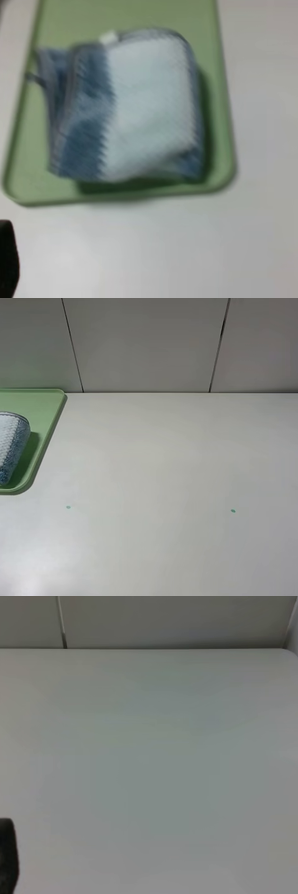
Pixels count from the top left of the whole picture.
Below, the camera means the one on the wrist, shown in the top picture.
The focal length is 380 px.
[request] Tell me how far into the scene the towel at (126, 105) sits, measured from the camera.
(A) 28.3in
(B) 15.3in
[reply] (B) 15.3in
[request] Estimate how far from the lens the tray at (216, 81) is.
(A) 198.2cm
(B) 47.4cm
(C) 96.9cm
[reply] (B) 47.4cm
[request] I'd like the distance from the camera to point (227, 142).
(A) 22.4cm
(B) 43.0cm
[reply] (B) 43.0cm
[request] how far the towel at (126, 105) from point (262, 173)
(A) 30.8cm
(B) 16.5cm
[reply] (B) 16.5cm
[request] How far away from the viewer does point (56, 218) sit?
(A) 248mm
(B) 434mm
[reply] (B) 434mm
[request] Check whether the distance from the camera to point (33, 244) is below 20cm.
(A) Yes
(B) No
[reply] (B) No
